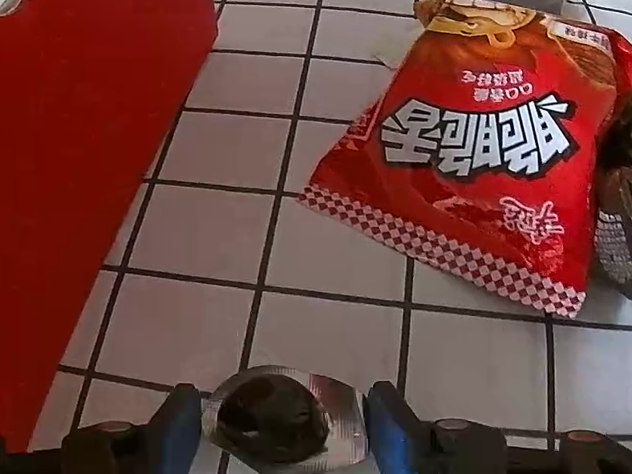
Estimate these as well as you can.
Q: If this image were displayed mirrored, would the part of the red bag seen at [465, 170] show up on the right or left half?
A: left
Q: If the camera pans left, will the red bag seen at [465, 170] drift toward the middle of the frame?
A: no
